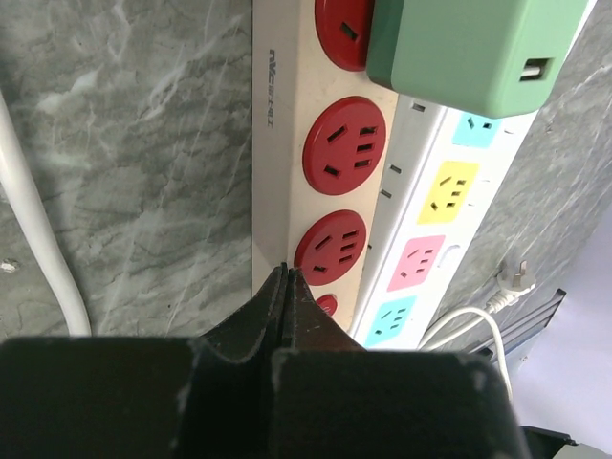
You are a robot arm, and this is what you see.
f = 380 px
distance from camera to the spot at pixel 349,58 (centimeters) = 11.2
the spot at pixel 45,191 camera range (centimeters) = 11.6
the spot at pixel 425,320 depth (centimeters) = 25.1
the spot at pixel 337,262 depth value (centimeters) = 16.3
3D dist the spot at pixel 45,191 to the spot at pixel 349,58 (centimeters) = 10.3
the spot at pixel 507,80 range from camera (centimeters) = 8.0
